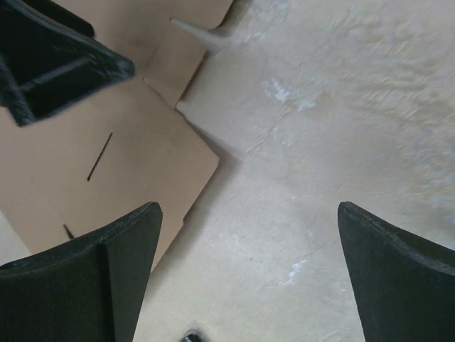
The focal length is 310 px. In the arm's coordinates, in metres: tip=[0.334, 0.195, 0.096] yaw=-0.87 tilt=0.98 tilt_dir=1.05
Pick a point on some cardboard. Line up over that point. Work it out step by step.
Cardboard: at (73, 169)
Going straight down, the gripper lands at: (302, 197)
Error right in the picture ≈ -0.252 m
Error up in the picture ≈ 0.023 m
Picture right, in the arm's axes = (cos(yaw), sin(yaw)) = (cos(-0.87), sin(-0.87)) = (0.645, -0.764)
Picture up, in the arm's axes = (-sin(yaw), cos(yaw)) = (0.764, 0.645)
Move = error right * picture right + error up * picture up = -0.252 * (0.645, -0.764) + 0.023 * (0.764, 0.645) = (-0.145, 0.207) m
New position = tip + move = (0.334, 0.195) + (-0.145, 0.207) = (0.189, 0.402) m
Length of the move = sqrt((-0.145)^2 + 0.207^2) = 0.253 m
Lined up already (within 0.02 m)? 0.253 >= 0.02, so no
